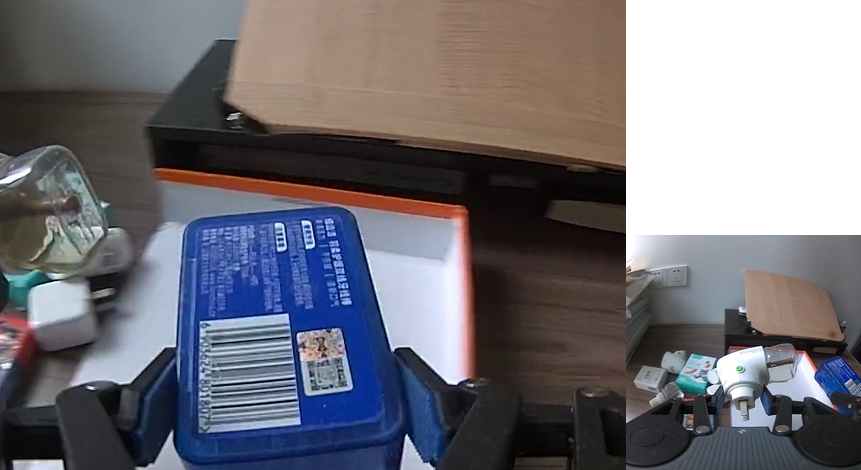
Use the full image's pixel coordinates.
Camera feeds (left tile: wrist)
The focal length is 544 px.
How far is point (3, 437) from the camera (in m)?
0.075
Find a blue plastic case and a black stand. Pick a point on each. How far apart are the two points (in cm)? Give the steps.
Blue plastic case: at (279, 332), depth ~ 12.9 cm
Black stand: at (610, 186), depth ~ 34.6 cm
Difference across the image ~ 24.5 cm
Depth difference = 34.6 - 12.9 = 21.7 cm
Distance = sqrt(difference across the image**2 + depth difference**2) = sqrt(24.5**2 + 21.7**2) = 32.7 cm
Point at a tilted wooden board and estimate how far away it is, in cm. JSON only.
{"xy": [464, 25], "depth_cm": 38.9}
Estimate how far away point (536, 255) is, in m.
0.395
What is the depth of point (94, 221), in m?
0.190
